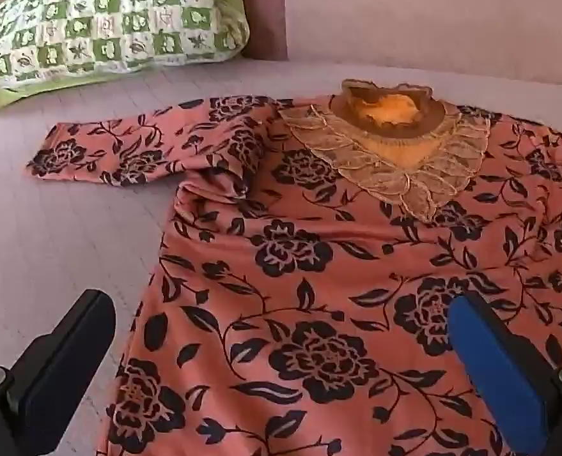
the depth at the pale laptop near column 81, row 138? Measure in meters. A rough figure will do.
pale laptop not visible
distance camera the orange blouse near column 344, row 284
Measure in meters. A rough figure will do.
roughly 0.32 m
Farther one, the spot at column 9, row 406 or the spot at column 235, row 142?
the spot at column 235, row 142
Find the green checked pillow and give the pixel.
column 109, row 9
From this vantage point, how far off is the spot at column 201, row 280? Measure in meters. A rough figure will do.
roughly 0.31 m
